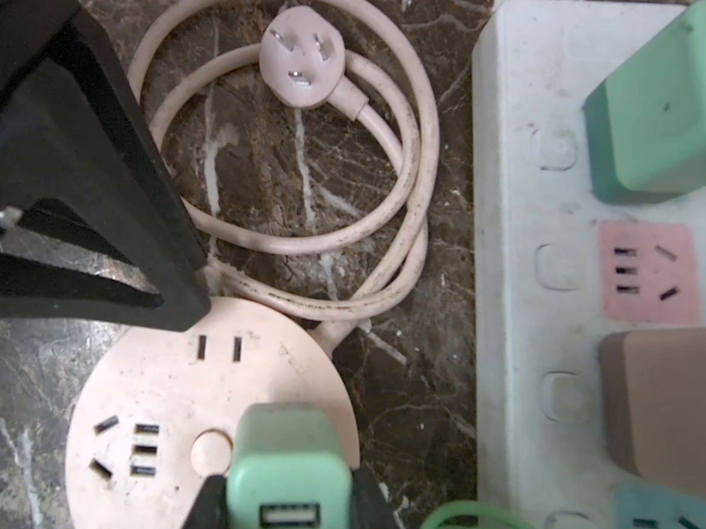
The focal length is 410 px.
Between the round pink socket at column 149, row 406 and the white power strip at column 528, row 219, the one more in the foreground is the round pink socket.
Between the green charger plug at column 289, row 522 and the point at column 313, row 399, the one more in the foreground is the green charger plug at column 289, row 522.
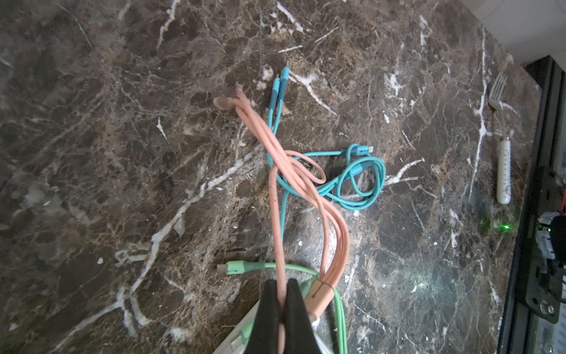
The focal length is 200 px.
Between the point at column 144, row 205 and the fork handle at column 503, row 171, the one more in the foreground is the point at column 144, row 205.
Between the point at column 440, row 157 and the point at column 229, row 248, the one more in the foreground is the point at column 229, row 248.
